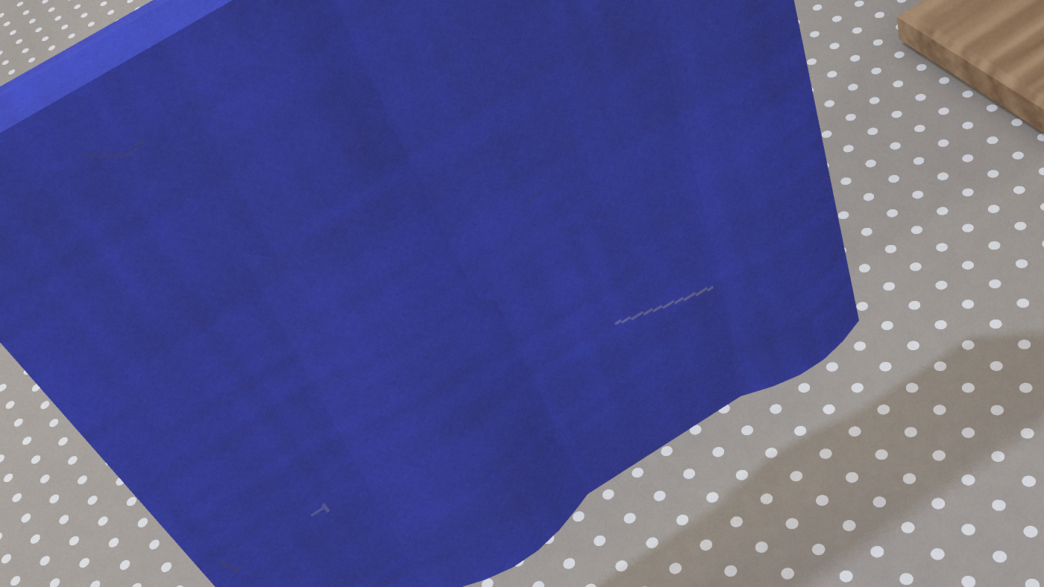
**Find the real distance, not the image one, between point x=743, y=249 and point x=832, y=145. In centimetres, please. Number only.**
12.4

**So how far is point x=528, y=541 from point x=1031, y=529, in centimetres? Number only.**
10.5

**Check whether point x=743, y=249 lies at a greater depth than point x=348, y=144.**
Yep.

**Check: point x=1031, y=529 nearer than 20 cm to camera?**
Nope.

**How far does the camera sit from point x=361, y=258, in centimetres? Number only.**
21.4

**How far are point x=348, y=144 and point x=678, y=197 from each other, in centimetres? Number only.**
6.7

